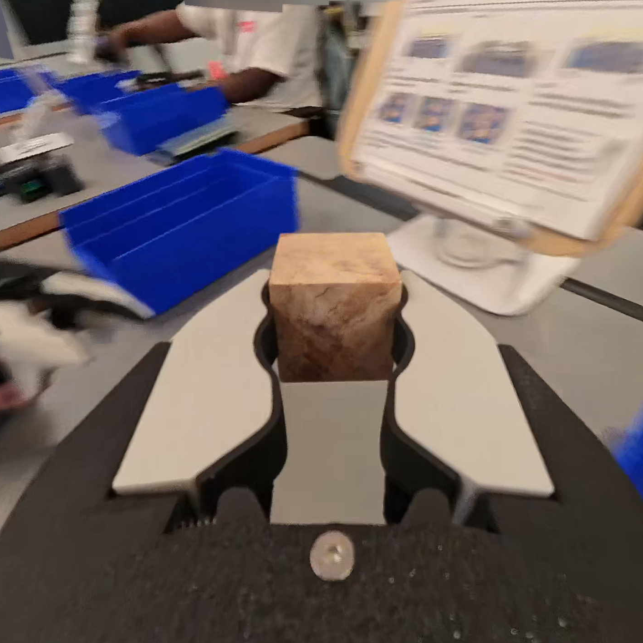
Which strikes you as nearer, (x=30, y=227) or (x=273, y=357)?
(x=273, y=357)

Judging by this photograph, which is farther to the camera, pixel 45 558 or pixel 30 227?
pixel 30 227

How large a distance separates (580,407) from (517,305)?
0.427ft

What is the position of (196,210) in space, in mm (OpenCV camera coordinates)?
(-224, -203, 666)

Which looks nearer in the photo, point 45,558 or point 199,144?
point 45,558

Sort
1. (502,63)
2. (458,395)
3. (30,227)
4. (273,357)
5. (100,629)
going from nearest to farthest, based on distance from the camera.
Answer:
(100,629) < (458,395) < (273,357) < (502,63) < (30,227)

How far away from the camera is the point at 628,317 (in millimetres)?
378

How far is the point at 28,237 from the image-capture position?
0.741 metres

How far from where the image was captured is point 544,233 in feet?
0.980

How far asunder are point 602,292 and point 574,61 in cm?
25.3

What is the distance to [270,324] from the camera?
10.1cm

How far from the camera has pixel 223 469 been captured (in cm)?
6.6

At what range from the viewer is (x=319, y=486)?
1.011 ft

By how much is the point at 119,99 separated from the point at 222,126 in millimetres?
356

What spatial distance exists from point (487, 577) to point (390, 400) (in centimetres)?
3.4

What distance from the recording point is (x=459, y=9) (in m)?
0.333

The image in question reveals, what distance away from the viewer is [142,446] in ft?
0.230

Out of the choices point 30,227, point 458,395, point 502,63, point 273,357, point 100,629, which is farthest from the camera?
point 30,227

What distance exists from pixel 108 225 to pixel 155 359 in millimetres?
594

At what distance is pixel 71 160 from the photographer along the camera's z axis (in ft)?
3.245

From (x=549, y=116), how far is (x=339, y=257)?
290 mm

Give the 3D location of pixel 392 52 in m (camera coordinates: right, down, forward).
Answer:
(0.081, -0.306, 0.395)

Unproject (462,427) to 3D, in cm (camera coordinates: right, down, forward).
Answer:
(2.8, 2.0, 7.1)
